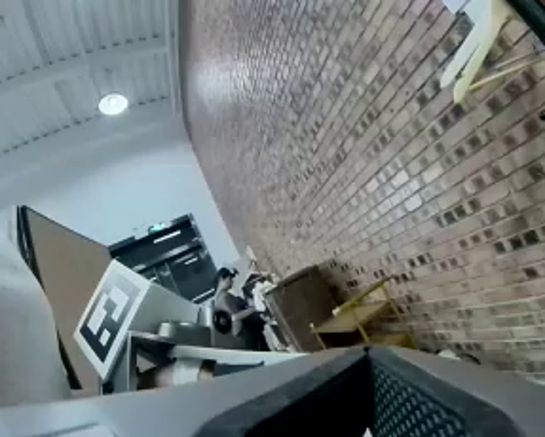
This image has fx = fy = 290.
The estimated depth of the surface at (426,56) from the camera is 788mm.
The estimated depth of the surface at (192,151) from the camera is 6773mm.
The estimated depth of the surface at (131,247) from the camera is 6303mm.
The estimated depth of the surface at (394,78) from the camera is 963mm.
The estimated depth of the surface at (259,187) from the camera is 3091mm.
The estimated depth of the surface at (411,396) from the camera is 73mm.
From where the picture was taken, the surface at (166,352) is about 187mm away.
